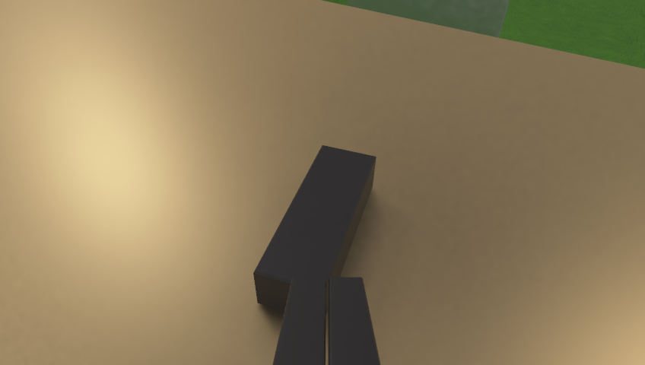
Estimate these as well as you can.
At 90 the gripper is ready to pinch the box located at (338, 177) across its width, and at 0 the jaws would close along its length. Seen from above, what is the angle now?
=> 73°
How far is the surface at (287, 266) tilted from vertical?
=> 90°
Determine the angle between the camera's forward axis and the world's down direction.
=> 48°
